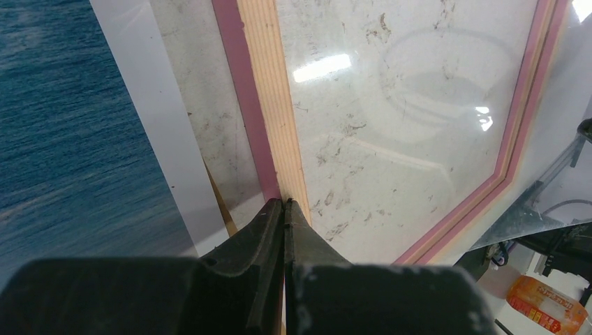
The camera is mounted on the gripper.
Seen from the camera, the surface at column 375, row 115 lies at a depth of 8 inches.
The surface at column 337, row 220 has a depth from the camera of 8 inches.
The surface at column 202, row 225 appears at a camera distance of 6 inches.
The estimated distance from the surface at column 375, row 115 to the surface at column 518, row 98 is 9 inches.
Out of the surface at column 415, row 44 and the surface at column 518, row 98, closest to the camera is the surface at column 415, row 44.
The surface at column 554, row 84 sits 16 inches from the camera.
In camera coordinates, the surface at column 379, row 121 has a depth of 8 inches.
